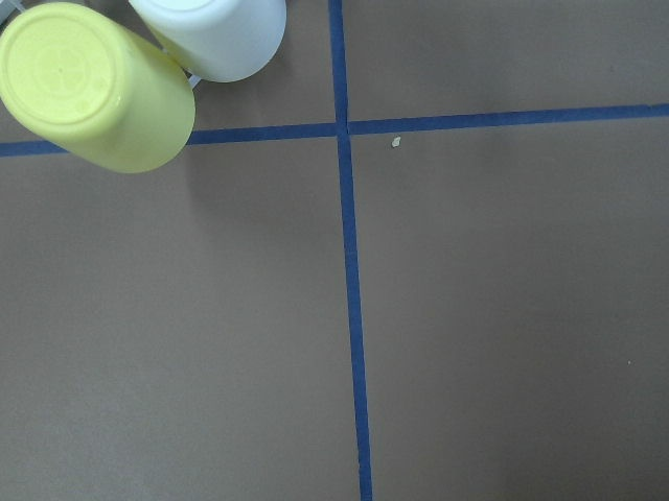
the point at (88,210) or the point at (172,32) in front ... The point at (172,32).
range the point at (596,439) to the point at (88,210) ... 437 millimetres.
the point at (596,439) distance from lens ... 394 millimetres.
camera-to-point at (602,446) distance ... 394 millimetres.
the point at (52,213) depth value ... 359 millimetres.
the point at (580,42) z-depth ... 361 millimetres.
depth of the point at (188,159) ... 359 millimetres.
